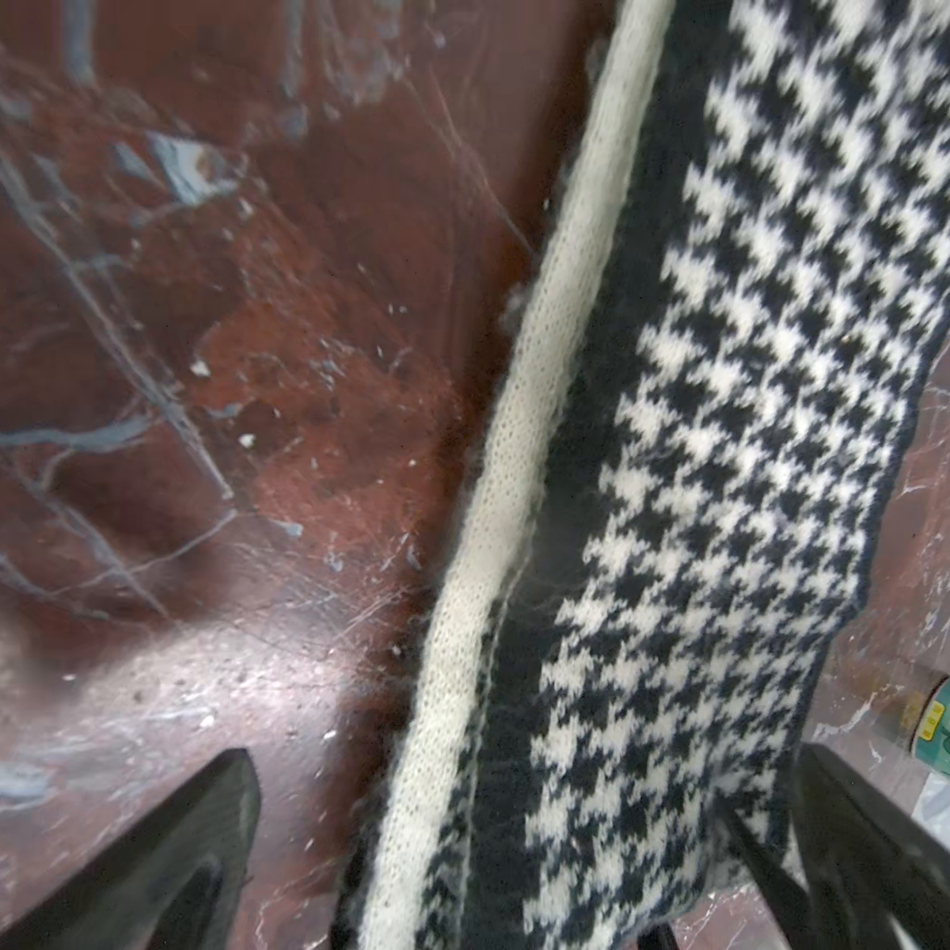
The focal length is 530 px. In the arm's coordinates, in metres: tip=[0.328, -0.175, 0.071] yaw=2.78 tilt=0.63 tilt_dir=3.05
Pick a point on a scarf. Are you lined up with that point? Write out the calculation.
Scarf: pixel (752, 409)
Where the gripper would land if lowered straight down: (415, 641)
Gap right in the picture ≈ 0.110 m
Gap up in the picture ≈ 0.044 m
Picture right, in the arm's axes = (cos(yaw), sin(yaw)) = (cos(2.78), sin(2.78)) = (-0.935, 0.354)
Picture up, in the arm's axes = (-sin(yaw), cos(yaw)) = (-0.354, -0.935)
Move = gap right × picture right + gap up × picture up = 0.110 × (-0.935, 0.354) + 0.044 × (-0.354, -0.935) = (-0.118, -0.002) m
New position = tip + move = (0.328, -0.175) + (-0.118, -0.002) = (0.210, -0.177) m
Distance to move = √((-0.118)² + (-0.002)²) = 0.118 m
Lined up (within 0.02 m)? 0.118 ≥ 0.02, so no
